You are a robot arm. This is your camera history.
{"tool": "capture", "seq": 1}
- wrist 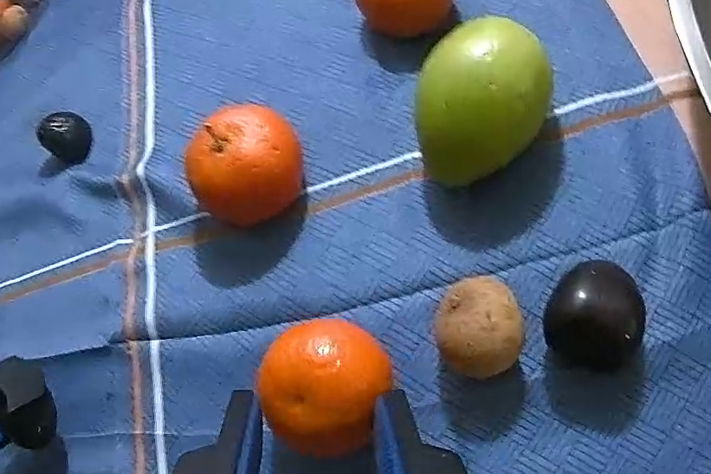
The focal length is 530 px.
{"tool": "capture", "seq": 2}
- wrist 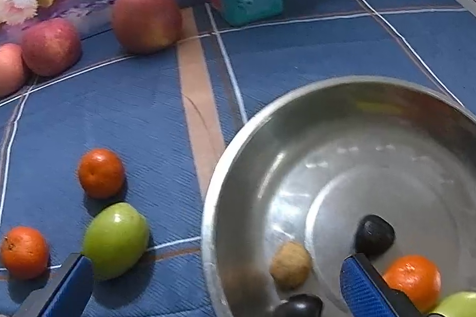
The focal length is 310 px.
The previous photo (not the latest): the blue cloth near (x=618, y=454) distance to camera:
120 mm.
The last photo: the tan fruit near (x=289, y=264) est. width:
26 mm.
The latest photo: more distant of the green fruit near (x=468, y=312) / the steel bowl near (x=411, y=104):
The steel bowl.
